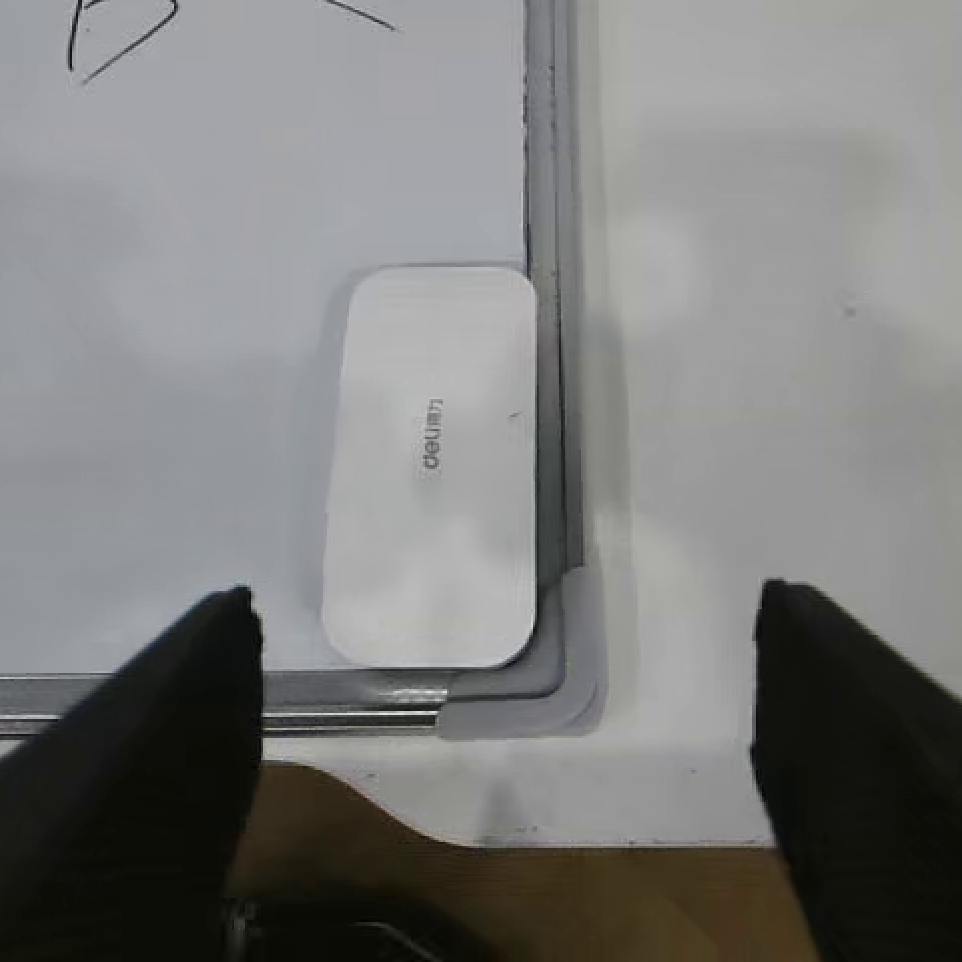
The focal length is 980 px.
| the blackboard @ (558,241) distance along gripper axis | 25 centimetres. |
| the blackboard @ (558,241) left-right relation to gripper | Right. |
